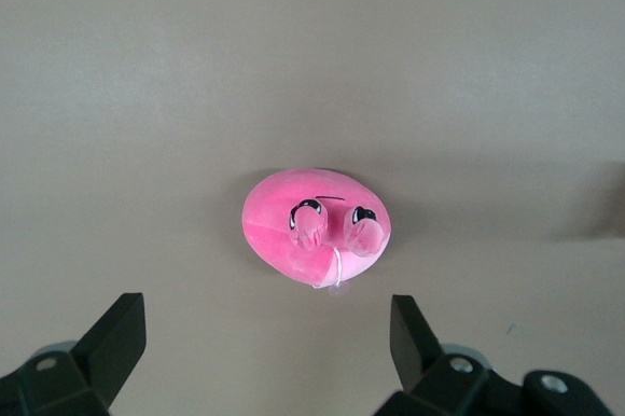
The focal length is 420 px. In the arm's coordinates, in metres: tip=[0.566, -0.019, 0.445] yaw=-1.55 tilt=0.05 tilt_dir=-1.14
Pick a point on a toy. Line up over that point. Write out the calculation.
Toy: at (316, 224)
Where the gripper would land: (273, 191)
Error right in the image ≈ 0.046 m
Error up in the image ≈ -0.024 m
Image right, in the arm's axes = (cos(yaw), sin(yaw)) = (cos(-1.55), sin(-1.55)) = (0.021, -1.000)
Image up, in the arm's axes = (-sin(yaw), cos(yaw)) = (1.000, 0.021)
Move = error right · image right + error up · image up = 0.046 · (0.021, -1.000) + (-0.024) · (1.000, 0.021) = (-0.023, -0.047) m
Goal = tip + move = (0.566, -0.019) + (-0.023, -0.047) = (0.543, -0.066) m
Length of the move = √((-0.023)² + (-0.047)²) = 0.052 m
Lined up before moving (within 0.02 m)? 0.052 ≥ 0.02, so no
